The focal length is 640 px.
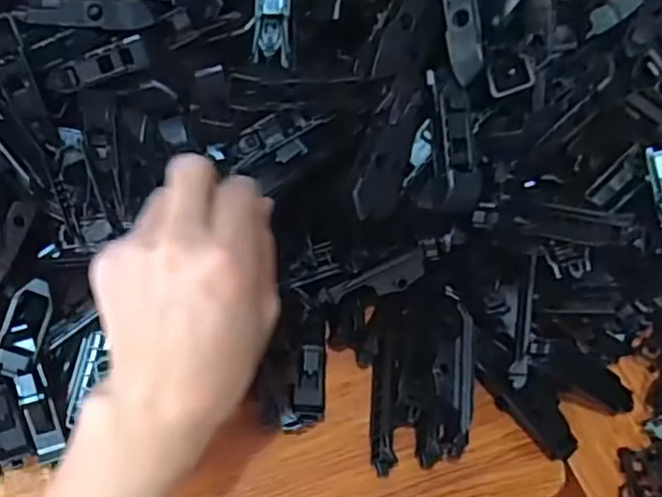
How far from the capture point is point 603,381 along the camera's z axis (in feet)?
1.222

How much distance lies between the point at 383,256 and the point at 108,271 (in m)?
0.166

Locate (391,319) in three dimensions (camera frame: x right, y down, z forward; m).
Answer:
(0.032, 0.042, 0.382)

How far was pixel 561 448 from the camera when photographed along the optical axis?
0.356 m

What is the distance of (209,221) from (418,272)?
0.510 feet

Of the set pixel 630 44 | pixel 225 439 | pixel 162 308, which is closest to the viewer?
pixel 162 308

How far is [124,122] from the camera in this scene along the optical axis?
333 mm

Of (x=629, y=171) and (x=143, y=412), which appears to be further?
(x=629, y=171)

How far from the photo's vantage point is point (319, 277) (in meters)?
0.358

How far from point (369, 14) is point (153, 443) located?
0.231m

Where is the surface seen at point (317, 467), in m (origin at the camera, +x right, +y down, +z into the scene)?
(-0.007, 0.119, 0.337)

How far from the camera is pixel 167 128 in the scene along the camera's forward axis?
1.119 feet

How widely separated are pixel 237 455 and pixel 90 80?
0.212 metres

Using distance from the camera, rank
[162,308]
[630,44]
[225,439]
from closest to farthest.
[162,308] < [225,439] < [630,44]

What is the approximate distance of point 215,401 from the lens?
245 millimetres

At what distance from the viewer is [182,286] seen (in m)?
0.233

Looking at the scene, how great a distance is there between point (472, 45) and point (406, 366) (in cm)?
15.8

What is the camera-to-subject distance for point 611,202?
0.404 meters

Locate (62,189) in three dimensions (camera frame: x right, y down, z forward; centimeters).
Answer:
(-13.4, -3.0, 30.6)

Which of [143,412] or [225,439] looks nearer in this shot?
[143,412]

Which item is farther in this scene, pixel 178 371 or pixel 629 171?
pixel 629 171

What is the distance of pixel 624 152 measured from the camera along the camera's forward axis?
40.5 cm
